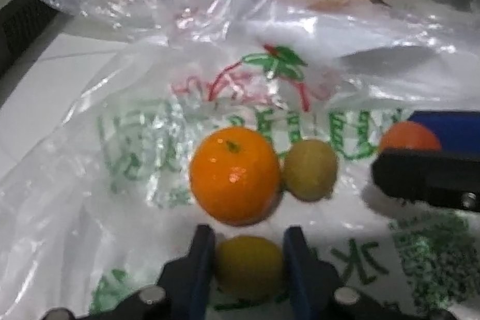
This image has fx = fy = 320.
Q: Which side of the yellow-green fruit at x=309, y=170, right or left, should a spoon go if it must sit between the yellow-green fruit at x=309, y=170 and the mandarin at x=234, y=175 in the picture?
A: left
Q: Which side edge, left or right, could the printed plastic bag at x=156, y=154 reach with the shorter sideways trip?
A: left
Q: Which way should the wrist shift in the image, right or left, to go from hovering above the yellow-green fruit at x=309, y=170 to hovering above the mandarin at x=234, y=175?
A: left
